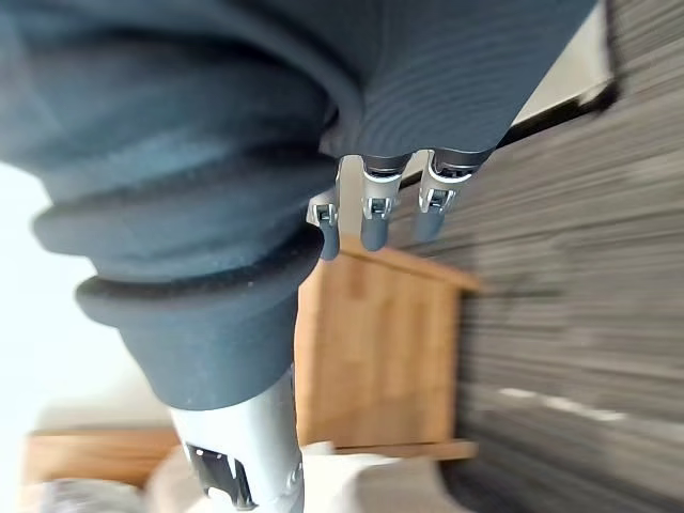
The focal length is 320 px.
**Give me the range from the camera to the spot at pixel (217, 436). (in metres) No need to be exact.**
Close to 0.08m.

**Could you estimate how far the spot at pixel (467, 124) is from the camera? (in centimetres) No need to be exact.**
Approximately 8cm.

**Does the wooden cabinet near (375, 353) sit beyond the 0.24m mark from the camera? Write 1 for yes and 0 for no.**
1

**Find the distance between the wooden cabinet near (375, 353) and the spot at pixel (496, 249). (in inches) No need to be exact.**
approx 14in

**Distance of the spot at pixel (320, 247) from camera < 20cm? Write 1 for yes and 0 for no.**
1

